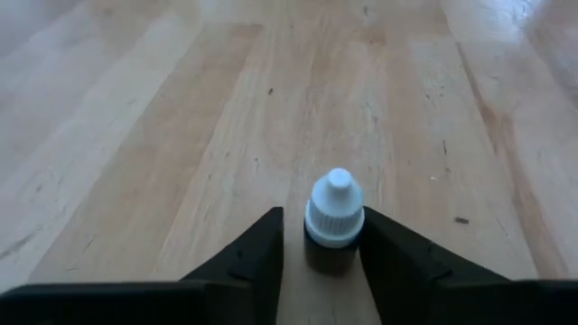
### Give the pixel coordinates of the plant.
I can't see the plant here.

### How far is the small dropper bottle from where the picture was taken, in m? Reply in plain English.
Relative to the camera, the small dropper bottle sits at a depth of 0.084 m.

